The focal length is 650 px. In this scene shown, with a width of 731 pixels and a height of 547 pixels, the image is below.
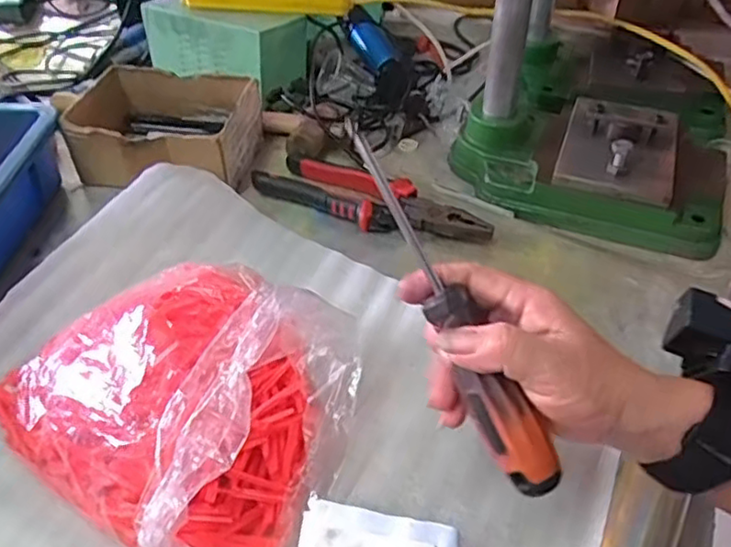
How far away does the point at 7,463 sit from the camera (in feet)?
1.341

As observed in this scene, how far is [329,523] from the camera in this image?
1.116 ft

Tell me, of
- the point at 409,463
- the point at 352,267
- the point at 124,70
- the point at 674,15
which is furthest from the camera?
the point at 674,15

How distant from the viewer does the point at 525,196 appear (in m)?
0.608

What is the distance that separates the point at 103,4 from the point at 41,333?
2.469 feet

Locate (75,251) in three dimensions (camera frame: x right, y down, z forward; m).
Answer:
(-0.225, -0.017, 0.506)

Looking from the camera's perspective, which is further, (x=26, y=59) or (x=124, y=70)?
(x=26, y=59)

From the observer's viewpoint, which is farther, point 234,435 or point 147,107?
point 147,107

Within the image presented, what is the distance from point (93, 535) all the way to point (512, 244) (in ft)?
1.264

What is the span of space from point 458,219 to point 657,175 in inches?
7.19

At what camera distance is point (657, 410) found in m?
0.306

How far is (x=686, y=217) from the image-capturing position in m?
0.567

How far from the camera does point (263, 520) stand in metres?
0.372

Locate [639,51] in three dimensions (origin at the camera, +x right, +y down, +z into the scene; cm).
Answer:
(30.7, -24.9, 73.2)

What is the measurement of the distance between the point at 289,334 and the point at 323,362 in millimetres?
32

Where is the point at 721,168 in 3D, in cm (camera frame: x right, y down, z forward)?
(35.5, -10.5, 65.0)

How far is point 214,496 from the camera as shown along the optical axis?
0.370 meters

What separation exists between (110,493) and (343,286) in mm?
242

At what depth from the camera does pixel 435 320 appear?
32.3 cm

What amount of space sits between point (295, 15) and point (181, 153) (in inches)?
9.74

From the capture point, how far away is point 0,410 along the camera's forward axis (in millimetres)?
407

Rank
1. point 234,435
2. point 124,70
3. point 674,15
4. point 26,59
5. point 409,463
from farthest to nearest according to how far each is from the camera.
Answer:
point 674,15 → point 26,59 → point 124,70 → point 409,463 → point 234,435

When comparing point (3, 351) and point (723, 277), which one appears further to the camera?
point (723, 277)
